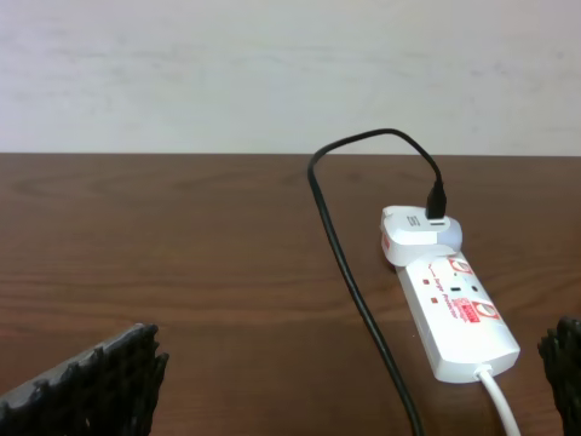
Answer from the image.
**Question:** Depth of the white adapter at pixel (419, 228) from the viewer, in mm? Digits only.
**Answer:** 350

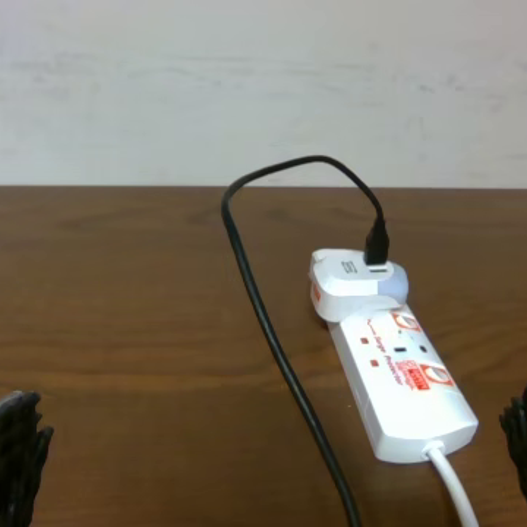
**Question:** Depth of the white adapter at pixel (354, 277) from the viewer, in mm? Digits only.
**Answer:** 349

